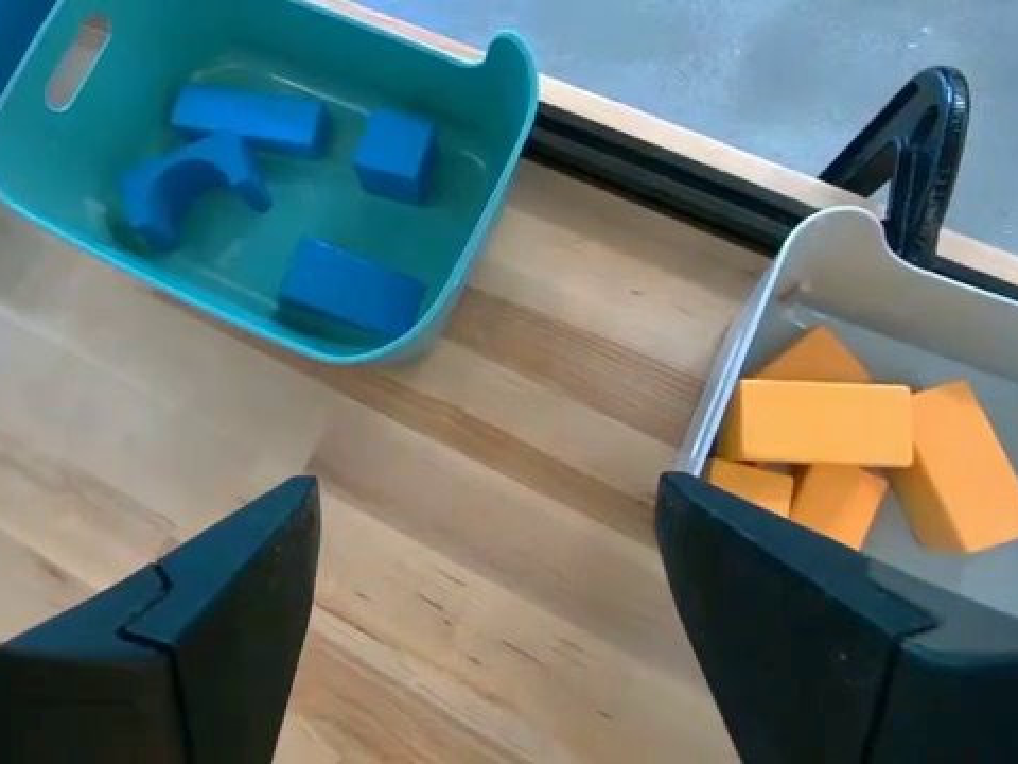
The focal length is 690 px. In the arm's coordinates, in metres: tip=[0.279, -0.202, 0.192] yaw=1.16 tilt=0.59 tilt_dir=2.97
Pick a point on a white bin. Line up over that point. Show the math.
White bin: pixel (843, 319)
Spot straight below the gripper: (528, 523)
Gap right in the image ≈ 0.141 m
Gap up in the image ≈ 0.087 m
Image right, in the arm's axes = (cos(yaw), sin(yaw)) = (cos(1.16), sin(1.16)) = (0.399, 0.917)
Image up, in the arm's axes = (-sin(yaw), cos(yaw)) = (-0.917, 0.399)
Move = gap right × image right + gap up × image up = 0.141 × (0.399, 0.917) + 0.087 × (-0.917, 0.399) = (-0.024, 0.164) m
New position = tip + move = (0.279, -0.202) + (-0.024, 0.164) = (0.255, -0.038) m
Length of the move = √((-0.024)² + 0.164²) = 0.166 m
Already lined up (within 0.02 m)? 0.166 ≥ 0.02, so no
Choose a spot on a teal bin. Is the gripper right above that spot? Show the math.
Teal bin: pixel (295, 223)
Spot straight below the gripper: (528, 523)
Gap right in the image ≈ -0.109 m
Gap up in the image ≈ 0.146 m
Image right, in the arm's axes = (cos(yaw), sin(yaw)) = (cos(1.16), sin(1.16)) = (0.399, 0.917)
Image up, in the arm's axes = (-sin(yaw), cos(yaw)) = (-0.917, 0.399)
Move = gap right × image right + gap up × image up = -0.109 × (0.399, 0.917) + 0.146 × (-0.917, 0.399) = (-0.177, -0.042) m
New position = tip + move = (0.279, -0.202) + (-0.177, -0.042) = (0.102, -0.244) m
Length of the move = √((-0.177)² + (-0.042)²) = 0.182 m
Lined up (within 0.02 m)? 0.182 ≥ 0.02, so no
